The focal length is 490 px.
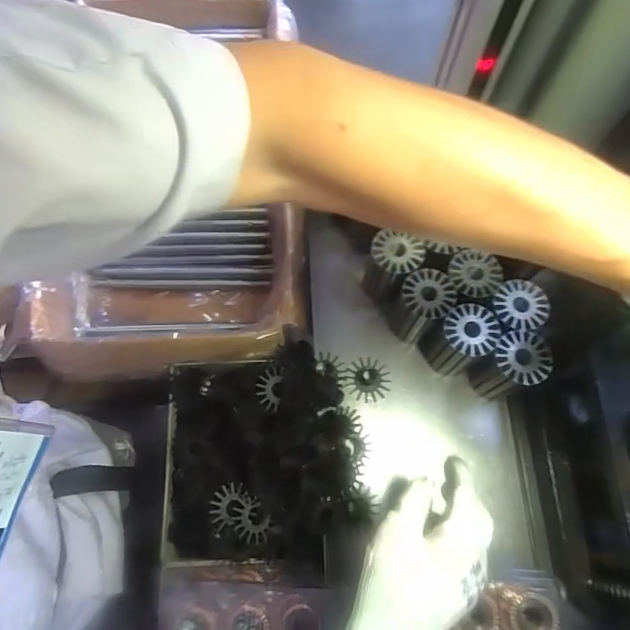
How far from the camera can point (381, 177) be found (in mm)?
218

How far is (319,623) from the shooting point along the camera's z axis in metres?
0.42

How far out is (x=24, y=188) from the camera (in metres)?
0.18

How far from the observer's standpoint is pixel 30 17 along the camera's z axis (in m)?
0.19

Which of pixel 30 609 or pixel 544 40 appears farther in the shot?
pixel 544 40

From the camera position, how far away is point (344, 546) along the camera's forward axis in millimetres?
463

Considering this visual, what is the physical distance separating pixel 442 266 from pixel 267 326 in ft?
0.65

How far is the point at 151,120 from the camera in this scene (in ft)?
0.61

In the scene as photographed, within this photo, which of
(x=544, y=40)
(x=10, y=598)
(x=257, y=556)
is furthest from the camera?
(x=257, y=556)

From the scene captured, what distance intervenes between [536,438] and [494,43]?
373 mm

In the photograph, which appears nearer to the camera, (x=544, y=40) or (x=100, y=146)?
(x=100, y=146)

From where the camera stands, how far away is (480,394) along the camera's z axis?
528mm

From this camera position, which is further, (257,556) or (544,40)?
(257,556)

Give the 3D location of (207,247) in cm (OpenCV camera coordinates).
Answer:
(-14.5, -9.0, 66.4)

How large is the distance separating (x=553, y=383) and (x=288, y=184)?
402 millimetres

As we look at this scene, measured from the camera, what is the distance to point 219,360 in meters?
0.56

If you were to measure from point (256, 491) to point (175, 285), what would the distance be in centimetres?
31.8

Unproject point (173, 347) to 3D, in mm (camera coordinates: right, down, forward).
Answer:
(-157, 36, 542)

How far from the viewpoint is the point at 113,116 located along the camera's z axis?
0.592 ft

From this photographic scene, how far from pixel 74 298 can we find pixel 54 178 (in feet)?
1.52

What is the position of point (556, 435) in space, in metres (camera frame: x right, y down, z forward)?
(0.248, 0.123, 0.504)

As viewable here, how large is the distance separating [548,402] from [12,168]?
1.660 ft

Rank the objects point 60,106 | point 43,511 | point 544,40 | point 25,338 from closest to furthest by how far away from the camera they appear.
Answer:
point 60,106, point 43,511, point 544,40, point 25,338
